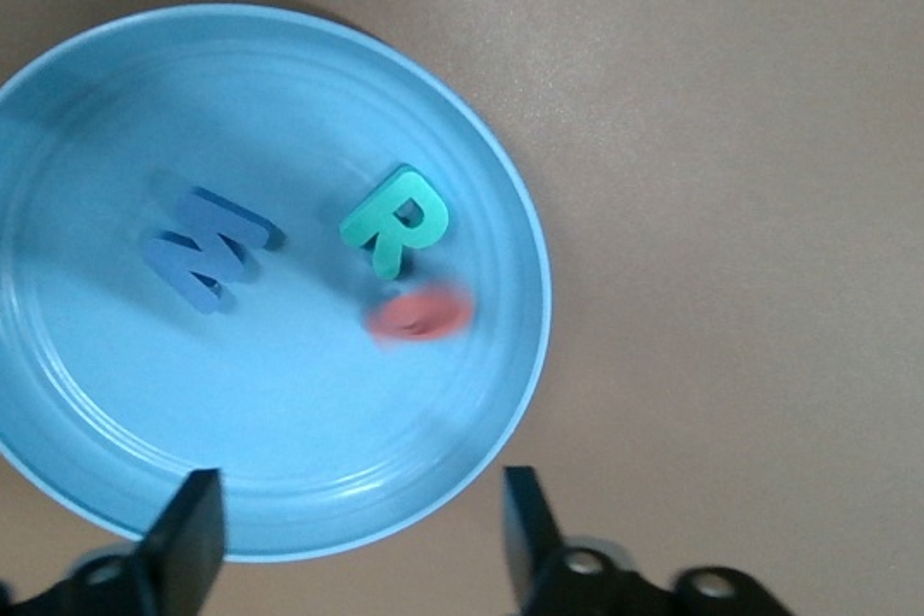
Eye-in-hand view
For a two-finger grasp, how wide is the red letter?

1.8 centimeters.

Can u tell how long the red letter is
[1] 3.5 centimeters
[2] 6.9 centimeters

1

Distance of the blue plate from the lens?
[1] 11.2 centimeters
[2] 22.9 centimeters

2

